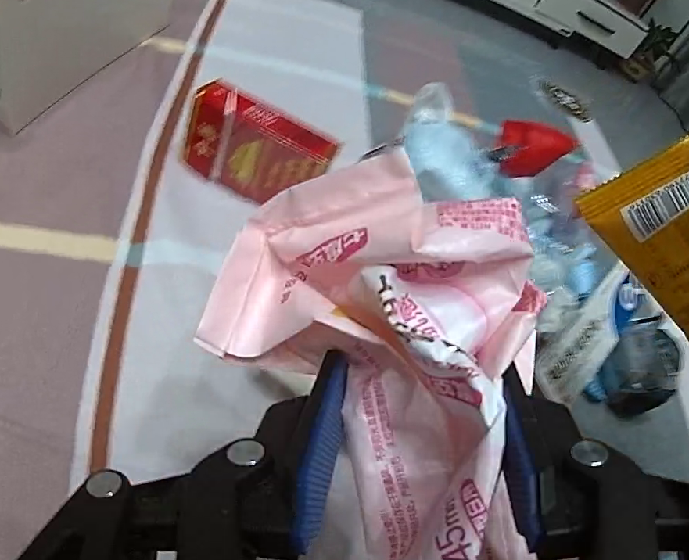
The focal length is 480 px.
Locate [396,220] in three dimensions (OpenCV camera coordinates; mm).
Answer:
(12, -14, 111)

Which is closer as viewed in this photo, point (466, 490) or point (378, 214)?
point (466, 490)

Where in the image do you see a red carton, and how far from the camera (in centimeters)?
[256,148], 26.7 centimeters

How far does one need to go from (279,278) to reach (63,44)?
26.9 centimetres

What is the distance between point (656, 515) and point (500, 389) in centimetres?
4.3

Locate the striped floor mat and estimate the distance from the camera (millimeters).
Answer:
(5,289), 212 millimeters

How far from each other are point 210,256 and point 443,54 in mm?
385

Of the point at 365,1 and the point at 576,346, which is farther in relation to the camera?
the point at 365,1

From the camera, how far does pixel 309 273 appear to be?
0.118 m

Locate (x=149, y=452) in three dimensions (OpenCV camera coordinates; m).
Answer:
(-0.093, 0.081, 0.203)

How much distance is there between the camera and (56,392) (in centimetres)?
20.0

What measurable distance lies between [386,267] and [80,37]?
0.302 m

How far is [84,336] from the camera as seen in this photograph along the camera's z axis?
0.718 ft

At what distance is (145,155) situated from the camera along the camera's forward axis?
29.0 centimetres

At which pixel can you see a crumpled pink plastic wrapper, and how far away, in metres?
[404,289], 0.105 metres

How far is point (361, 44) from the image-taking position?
1.475 feet

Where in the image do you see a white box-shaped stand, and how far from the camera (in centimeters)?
[60, 0], 22.4 centimeters

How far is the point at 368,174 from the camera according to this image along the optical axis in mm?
119

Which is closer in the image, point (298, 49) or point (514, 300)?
point (514, 300)

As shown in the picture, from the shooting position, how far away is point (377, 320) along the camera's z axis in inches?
4.08

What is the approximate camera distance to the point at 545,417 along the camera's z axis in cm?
8.6
